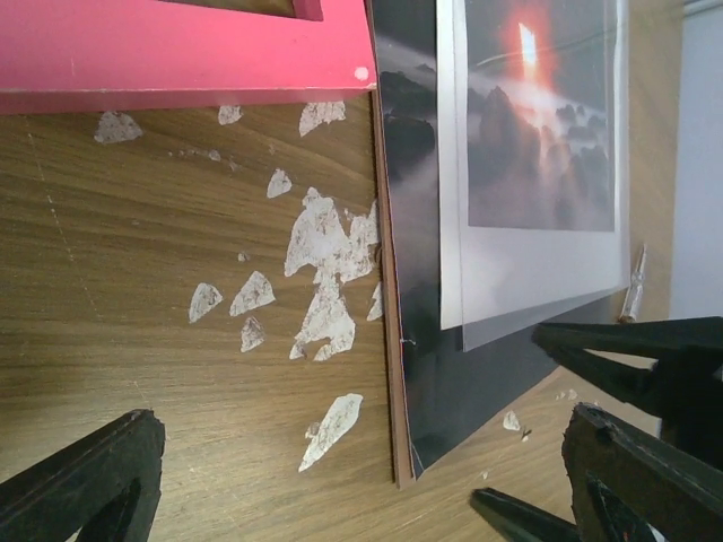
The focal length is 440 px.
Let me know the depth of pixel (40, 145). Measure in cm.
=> Roughly 10.2cm
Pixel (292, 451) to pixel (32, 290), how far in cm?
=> Roughly 9.5cm
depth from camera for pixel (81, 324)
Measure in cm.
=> Roughly 10.9cm
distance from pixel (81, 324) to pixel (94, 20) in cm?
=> Roughly 6.9cm
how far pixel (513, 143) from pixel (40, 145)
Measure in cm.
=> Roughly 23.9cm
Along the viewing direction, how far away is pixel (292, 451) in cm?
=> Roughly 15.6cm
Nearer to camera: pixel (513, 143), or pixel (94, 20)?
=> Pixel (94, 20)
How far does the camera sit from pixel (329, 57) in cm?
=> Roughly 13.9cm
